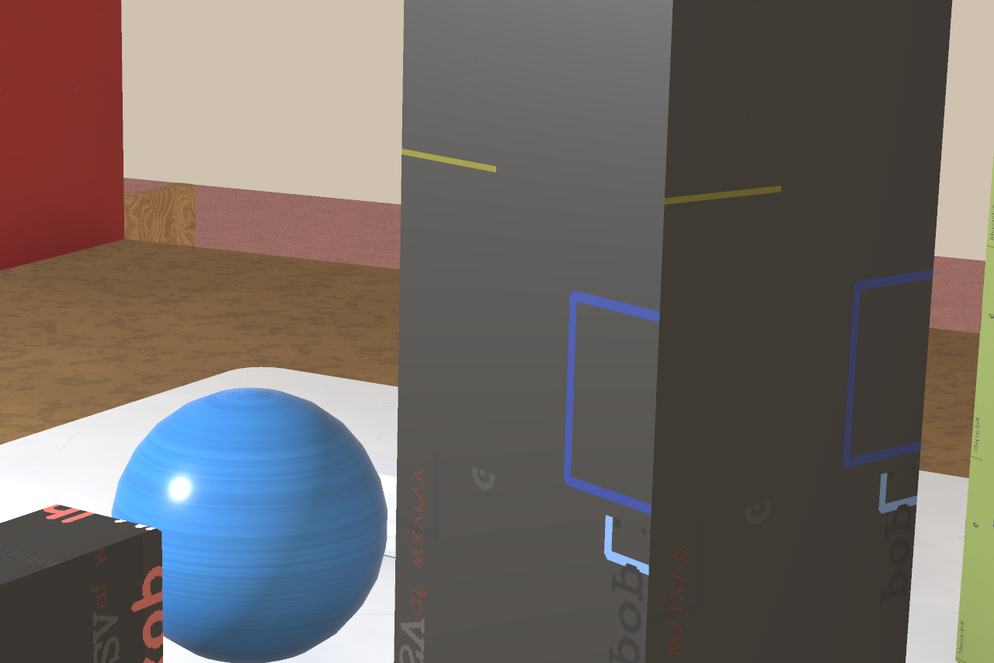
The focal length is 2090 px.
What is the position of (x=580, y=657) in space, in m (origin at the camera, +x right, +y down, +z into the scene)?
(0.014, 0.055, 0.353)

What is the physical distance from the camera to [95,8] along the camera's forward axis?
1.119 metres

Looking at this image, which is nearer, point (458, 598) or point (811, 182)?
point (811, 182)

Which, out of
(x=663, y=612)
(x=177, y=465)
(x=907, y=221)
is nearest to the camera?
(x=663, y=612)

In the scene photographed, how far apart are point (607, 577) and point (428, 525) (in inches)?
1.90

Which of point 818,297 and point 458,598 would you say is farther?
point 458,598

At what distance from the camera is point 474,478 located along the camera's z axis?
0.370 metres

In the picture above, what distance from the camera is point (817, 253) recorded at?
13.78 inches

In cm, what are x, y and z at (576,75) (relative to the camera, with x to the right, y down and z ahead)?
(1.3, -4.1, 33.7)

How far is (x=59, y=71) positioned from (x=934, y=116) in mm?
800

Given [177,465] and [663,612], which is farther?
[177,465]

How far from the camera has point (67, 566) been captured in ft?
1.271

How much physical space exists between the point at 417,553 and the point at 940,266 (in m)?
4.604

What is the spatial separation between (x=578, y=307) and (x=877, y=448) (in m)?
0.065

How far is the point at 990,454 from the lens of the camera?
1.745 feet

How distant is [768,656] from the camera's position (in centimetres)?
36.1

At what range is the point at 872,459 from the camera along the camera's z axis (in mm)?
370

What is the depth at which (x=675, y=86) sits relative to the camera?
32.2 centimetres

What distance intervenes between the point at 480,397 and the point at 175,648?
8.31 inches

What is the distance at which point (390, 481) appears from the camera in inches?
24.36

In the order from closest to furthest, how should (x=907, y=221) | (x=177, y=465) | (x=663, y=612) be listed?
1. (x=663, y=612)
2. (x=907, y=221)
3. (x=177, y=465)

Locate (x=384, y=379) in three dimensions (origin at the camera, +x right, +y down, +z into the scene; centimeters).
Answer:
(-4.6, 1.9, 84.9)
